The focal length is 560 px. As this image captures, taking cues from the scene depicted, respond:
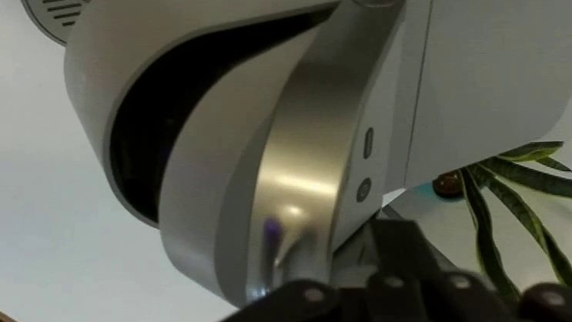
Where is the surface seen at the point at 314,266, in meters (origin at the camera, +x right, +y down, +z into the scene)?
(0.009, 0.032, 0.166)

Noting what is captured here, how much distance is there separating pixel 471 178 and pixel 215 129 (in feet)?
1.717

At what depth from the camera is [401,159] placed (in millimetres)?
290

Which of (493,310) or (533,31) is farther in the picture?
(533,31)

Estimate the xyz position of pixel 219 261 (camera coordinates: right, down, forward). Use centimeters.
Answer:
(-2.2, 3.4, 18.9)

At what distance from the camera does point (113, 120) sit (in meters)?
0.232

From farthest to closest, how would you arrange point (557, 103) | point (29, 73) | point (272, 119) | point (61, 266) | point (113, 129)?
1. point (61, 266)
2. point (29, 73)
3. point (557, 103)
4. point (113, 129)
5. point (272, 119)

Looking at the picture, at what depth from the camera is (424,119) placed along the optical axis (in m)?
0.284

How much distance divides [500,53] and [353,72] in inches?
5.08

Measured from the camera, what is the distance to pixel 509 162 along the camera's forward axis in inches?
24.13

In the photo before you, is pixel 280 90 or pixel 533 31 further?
pixel 533 31

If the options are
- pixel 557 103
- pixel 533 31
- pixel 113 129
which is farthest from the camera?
pixel 557 103

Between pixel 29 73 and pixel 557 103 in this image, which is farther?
pixel 29 73

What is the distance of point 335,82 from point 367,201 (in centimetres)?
10.9

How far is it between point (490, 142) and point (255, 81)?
0.569ft

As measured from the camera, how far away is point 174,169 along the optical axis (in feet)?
0.650

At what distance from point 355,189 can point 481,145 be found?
0.098 m

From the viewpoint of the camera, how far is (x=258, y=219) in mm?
170

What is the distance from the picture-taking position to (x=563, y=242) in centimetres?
114.4

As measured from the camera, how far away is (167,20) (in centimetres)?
23.9

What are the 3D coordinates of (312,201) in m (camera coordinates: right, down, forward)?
(0.008, 0.012, 0.164)

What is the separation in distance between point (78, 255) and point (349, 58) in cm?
50.1

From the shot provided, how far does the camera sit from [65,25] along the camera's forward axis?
466 mm
